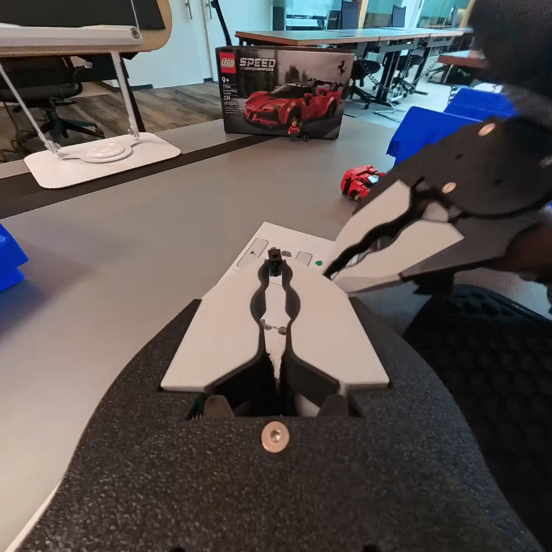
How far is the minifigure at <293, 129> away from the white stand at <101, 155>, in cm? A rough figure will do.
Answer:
37 centimetres
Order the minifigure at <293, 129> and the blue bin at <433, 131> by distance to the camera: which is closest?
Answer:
The blue bin
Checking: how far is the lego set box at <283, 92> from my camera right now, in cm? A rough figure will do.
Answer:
48 centimetres
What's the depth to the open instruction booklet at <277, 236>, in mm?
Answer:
292 millimetres
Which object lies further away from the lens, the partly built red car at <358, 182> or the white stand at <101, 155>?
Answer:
The white stand
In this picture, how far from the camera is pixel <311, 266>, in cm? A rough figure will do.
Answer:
26 centimetres
